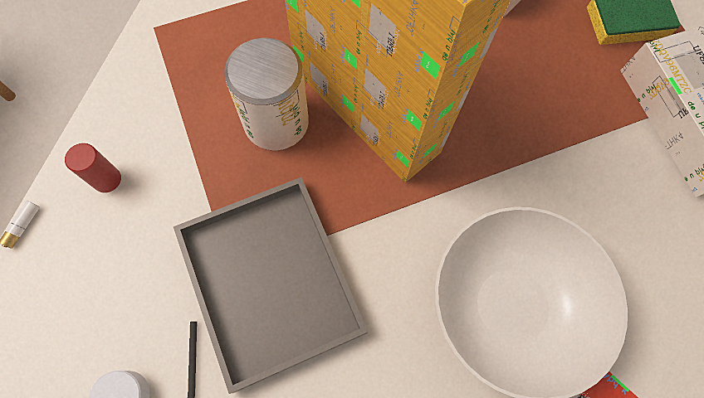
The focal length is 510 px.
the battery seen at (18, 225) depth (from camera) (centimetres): 52.9
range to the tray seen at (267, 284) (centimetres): 52.2
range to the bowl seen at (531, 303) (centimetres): 52.5
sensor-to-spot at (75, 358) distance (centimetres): 50.0
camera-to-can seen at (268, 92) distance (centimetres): 47.4
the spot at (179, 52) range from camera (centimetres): 61.4
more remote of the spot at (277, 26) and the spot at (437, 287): spot at (277, 26)
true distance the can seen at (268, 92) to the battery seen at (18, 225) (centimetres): 30.1
